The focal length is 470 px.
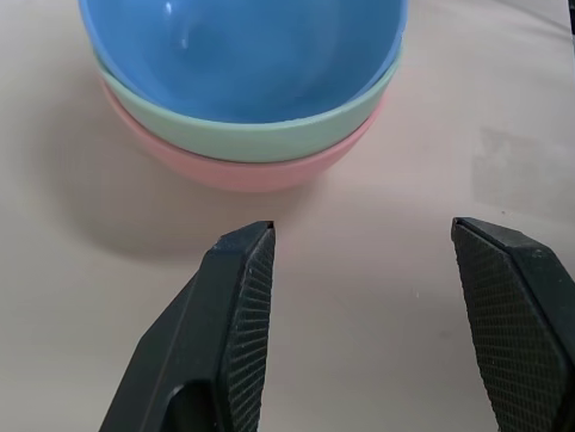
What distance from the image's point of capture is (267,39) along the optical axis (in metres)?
0.251

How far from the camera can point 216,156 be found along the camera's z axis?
0.597 ft

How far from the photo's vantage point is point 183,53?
24.5 cm

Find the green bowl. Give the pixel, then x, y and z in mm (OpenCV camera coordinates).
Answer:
(253, 134), at (-12, -29, 166)

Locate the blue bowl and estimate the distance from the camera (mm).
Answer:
(240,6), 251 mm

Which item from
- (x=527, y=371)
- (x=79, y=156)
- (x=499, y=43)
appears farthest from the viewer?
(x=499, y=43)

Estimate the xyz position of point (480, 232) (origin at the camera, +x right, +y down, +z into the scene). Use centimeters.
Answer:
(3.6, 0.3, 8.6)

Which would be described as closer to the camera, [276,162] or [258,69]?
[276,162]

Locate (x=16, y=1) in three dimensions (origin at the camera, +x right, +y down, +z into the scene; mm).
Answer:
(-168, -133, 296)

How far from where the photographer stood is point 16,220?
0.759 feet

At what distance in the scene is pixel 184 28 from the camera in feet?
0.807

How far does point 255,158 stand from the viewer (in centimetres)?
18.0

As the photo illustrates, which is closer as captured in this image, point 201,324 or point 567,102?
point 201,324

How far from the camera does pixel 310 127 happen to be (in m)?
0.168

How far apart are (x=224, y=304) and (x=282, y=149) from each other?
0.378 feet

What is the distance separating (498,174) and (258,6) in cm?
17.1

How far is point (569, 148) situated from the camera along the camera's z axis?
11.50 inches

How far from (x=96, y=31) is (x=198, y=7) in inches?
3.47

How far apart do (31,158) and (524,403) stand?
0.818 feet
